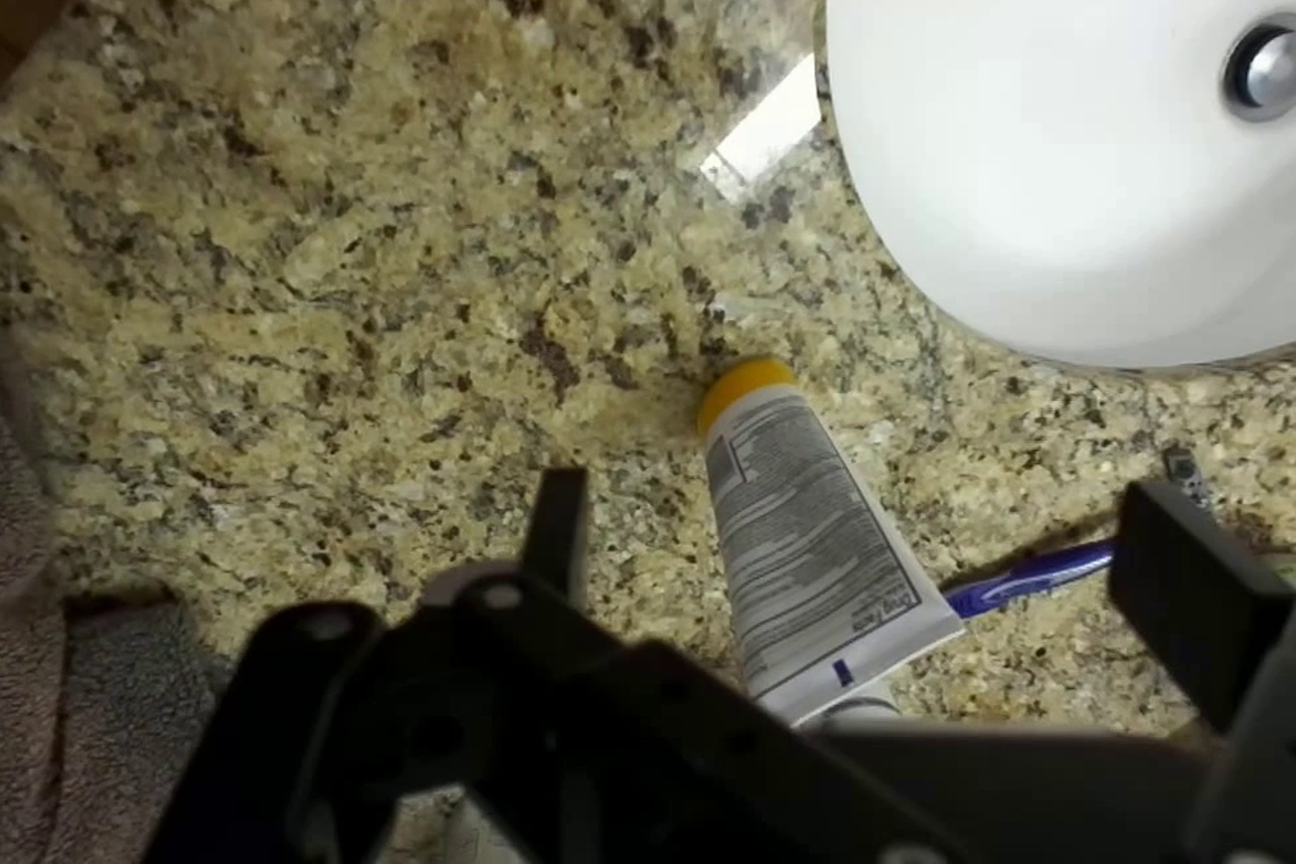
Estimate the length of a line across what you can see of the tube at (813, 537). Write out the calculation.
Real size ≈ 5.1 cm
Edges: (729, 597), (872, 497)
Apparent size = sqrt((872 - 729)^2 + (597 - 497)^2) = 174 px
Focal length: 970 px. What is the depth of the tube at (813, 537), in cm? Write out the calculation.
Distance from the camera = focal length * real size / apparent size = 970 * 5.1 / 174 = 28.4 cm
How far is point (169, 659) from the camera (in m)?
0.39
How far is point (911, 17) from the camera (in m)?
0.33
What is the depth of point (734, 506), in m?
0.31
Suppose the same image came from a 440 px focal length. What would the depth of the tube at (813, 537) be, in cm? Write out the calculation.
Distance from the camera = focal length * real size / apparent size = 440 * 5.1 / 174 = 12.9 cm
